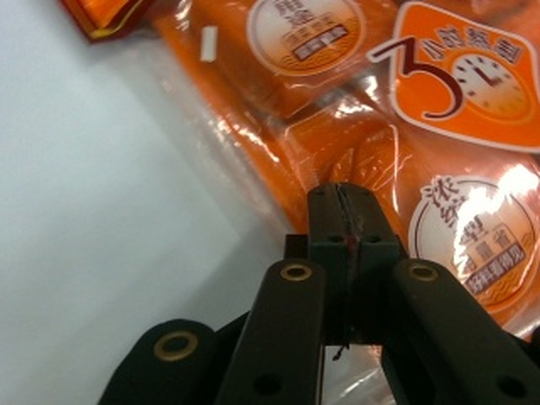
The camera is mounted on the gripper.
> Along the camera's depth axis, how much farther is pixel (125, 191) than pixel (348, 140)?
Around 24 millimetres
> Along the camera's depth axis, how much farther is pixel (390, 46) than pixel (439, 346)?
Around 46 millimetres
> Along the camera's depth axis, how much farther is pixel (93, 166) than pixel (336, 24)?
Around 22 millimetres
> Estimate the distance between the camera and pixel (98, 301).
Around 110 millimetres
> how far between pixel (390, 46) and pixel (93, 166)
Around 98 millimetres
